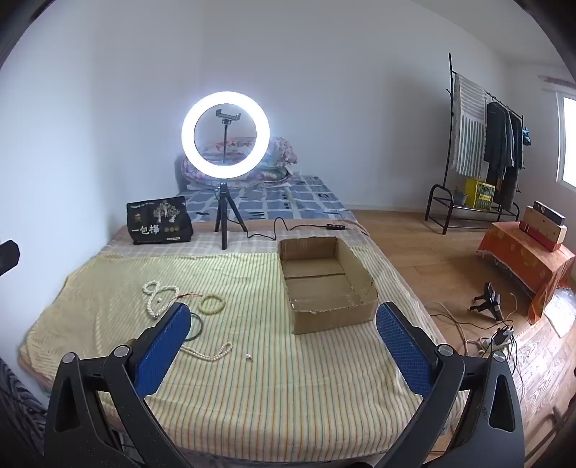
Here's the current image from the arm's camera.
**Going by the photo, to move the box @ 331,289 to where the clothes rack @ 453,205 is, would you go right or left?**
right

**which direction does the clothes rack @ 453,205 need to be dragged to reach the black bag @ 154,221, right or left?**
left

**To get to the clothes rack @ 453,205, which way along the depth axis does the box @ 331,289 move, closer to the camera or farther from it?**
farther

